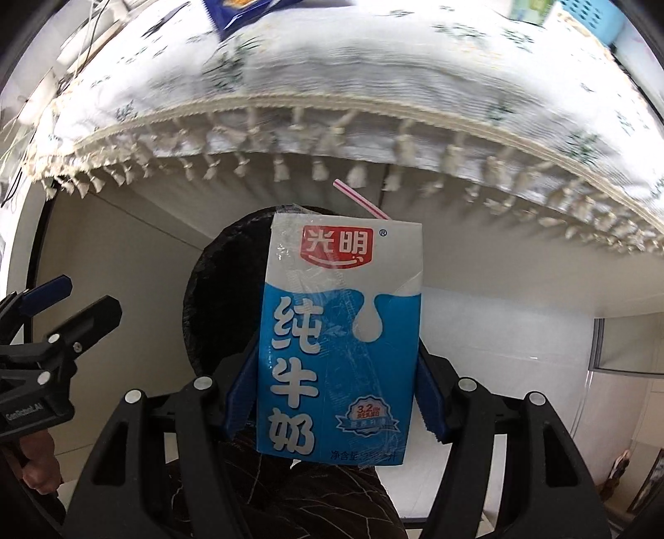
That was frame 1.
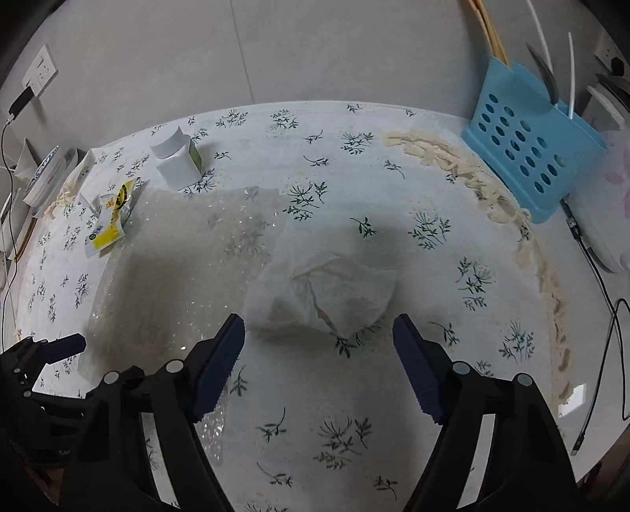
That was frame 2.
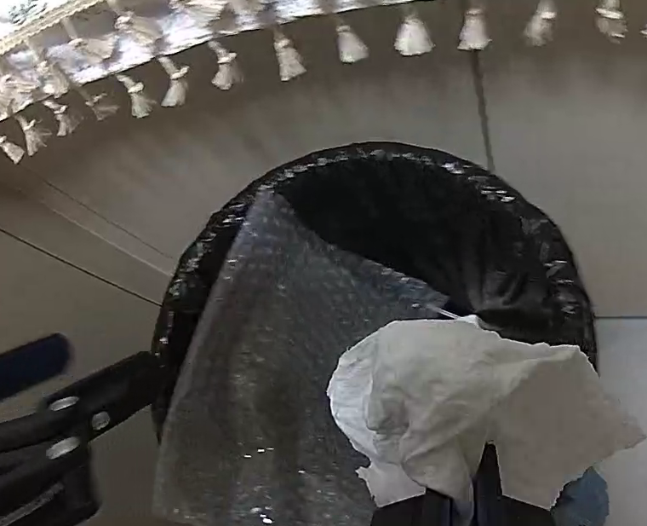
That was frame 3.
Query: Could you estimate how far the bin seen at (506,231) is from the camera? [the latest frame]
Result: 31.3 centimetres or so.
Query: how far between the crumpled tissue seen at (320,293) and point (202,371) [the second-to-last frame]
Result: That's roughly 10.1 centimetres.
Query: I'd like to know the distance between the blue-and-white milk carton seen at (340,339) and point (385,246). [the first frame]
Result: About 4.1 centimetres, straight-line.
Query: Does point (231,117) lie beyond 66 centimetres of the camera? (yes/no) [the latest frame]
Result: No.
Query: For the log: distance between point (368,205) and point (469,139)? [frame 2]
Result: Approximately 18.0 centimetres.
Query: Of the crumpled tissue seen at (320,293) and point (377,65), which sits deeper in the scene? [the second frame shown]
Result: Looks like point (377,65).
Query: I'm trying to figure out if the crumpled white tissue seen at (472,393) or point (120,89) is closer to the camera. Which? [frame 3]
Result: The nearer one is the crumpled white tissue seen at (472,393).
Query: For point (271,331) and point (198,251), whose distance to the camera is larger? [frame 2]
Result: Point (198,251).
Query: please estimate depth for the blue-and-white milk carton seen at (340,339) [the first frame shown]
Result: Close to 9.5 centimetres.
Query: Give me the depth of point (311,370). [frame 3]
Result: About 35.2 centimetres from the camera.
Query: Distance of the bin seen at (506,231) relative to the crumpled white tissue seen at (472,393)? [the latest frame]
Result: It's about 23.3 centimetres.
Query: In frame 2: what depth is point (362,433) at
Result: I'd say 13.2 centimetres.
